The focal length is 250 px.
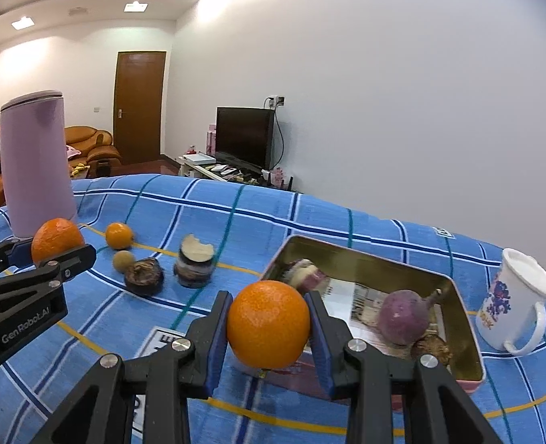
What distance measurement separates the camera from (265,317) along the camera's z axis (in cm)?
9.0

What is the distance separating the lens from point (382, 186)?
124.4 cm

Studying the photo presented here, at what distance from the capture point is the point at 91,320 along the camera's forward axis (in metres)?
0.169

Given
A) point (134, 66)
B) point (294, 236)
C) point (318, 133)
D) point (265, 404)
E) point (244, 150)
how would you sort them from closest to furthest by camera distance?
point (265, 404), point (294, 236), point (318, 133), point (244, 150), point (134, 66)

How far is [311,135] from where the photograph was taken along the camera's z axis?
156.4cm

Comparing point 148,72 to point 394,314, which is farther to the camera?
point 148,72

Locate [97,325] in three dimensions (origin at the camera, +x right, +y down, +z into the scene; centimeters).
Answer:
(-15.8, 9.2, 16.6)

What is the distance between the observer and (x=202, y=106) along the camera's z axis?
2.689 m

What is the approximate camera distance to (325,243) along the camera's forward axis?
0.266 metres

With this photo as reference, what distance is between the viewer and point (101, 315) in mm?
177

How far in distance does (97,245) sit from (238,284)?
207 mm

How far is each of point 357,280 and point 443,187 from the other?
103.2 centimetres

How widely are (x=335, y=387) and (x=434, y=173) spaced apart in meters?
1.245

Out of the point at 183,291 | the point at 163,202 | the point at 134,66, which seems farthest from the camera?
the point at 134,66

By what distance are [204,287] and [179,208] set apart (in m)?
0.137

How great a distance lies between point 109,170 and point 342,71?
298.8 cm

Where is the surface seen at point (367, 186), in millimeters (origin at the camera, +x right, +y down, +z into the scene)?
(536, -202, 1319)

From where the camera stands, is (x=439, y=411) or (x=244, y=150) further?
(x=244, y=150)

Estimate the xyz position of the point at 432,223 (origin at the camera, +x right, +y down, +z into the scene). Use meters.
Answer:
(0.794, -0.001, 1.045)

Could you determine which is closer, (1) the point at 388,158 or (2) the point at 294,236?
(2) the point at 294,236

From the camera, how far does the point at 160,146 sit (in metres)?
4.125

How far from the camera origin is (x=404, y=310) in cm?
17.8

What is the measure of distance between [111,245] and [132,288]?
0.100 metres
